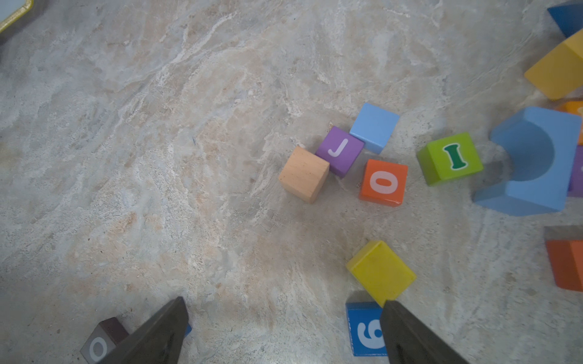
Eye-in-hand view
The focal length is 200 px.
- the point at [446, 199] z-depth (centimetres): 16
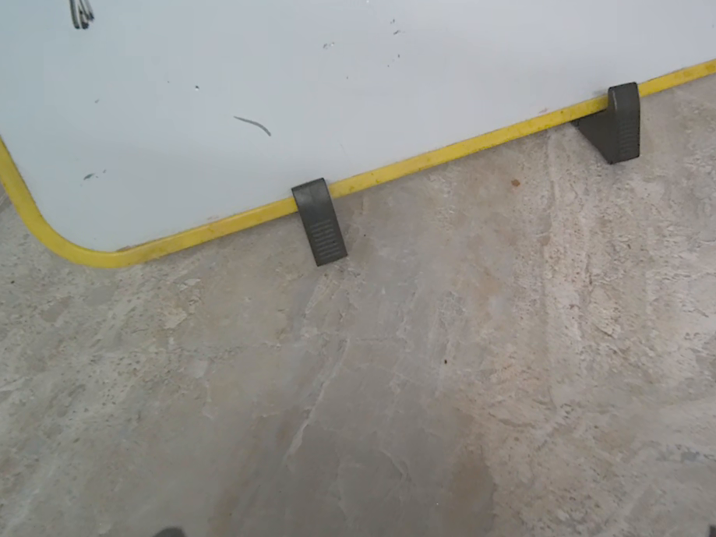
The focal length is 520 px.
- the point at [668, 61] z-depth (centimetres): 22
